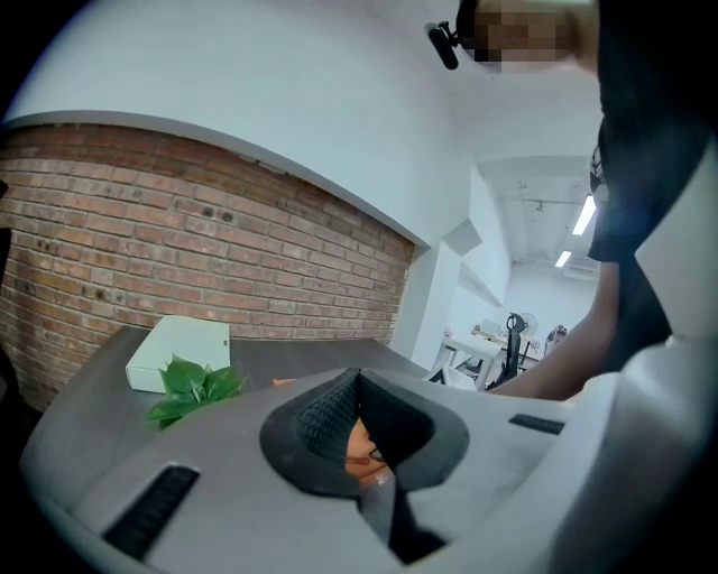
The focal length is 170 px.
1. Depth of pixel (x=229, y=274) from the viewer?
Looks like 534 millimeters.
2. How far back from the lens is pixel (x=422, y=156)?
The depth is 851 millimeters.
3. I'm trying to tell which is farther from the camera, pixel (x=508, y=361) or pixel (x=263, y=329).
The more distant is pixel (x=508, y=361).
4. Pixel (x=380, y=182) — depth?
The camera is 710 millimeters from pixel (x=380, y=182).
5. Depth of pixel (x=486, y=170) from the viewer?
Approximately 995 millimeters.
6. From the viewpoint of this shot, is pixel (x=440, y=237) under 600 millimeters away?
no
